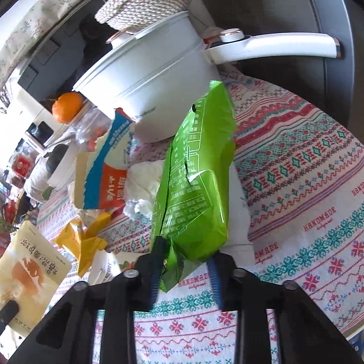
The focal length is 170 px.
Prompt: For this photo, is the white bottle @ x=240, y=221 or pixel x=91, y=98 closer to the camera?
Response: the white bottle @ x=240, y=221

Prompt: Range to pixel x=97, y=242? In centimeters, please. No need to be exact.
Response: approximately 23 centimeters

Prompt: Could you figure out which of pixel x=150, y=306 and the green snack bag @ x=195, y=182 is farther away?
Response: the green snack bag @ x=195, y=182

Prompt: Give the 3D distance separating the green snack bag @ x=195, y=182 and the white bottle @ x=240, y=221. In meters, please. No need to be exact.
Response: approximately 0.05 meters

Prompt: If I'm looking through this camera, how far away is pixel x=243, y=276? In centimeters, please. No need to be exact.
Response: approximately 7 centimeters

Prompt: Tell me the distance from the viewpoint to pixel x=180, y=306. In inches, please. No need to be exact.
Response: approximately 6 inches

